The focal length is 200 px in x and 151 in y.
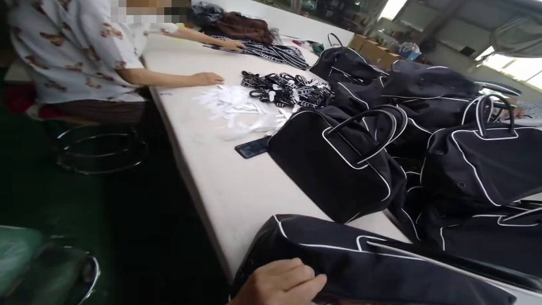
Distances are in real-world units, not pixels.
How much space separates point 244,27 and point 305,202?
1595mm

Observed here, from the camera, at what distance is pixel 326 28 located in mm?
1832

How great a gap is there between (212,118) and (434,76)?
0.869 meters

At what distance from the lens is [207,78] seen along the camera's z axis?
102.3 cm

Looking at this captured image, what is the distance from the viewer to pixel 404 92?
2.035ft

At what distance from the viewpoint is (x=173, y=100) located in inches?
36.77

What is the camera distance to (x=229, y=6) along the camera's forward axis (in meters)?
1.522

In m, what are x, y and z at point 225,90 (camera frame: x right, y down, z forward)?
(-0.212, -0.415, 1.078)

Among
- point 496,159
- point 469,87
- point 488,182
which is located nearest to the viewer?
point 488,182

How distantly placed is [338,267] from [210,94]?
972 mm

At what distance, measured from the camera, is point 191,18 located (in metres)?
1.441

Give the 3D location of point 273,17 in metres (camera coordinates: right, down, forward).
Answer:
(0.013, -1.605, 1.713)

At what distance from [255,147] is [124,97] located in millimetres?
649

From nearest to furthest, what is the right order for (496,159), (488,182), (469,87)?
(488,182)
(496,159)
(469,87)

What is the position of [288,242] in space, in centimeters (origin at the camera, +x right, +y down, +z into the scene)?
(3.1, 17.1, 32.4)

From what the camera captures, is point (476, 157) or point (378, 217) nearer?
point (476, 157)

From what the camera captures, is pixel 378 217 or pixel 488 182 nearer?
pixel 488 182

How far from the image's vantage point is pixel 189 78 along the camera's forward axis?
0.996 m

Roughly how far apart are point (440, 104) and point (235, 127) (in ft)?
2.565

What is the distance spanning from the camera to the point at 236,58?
4.642 feet

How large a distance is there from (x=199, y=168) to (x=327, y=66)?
1221mm

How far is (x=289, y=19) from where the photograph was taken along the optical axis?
1.776m

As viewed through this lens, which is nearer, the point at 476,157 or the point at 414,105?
the point at 476,157
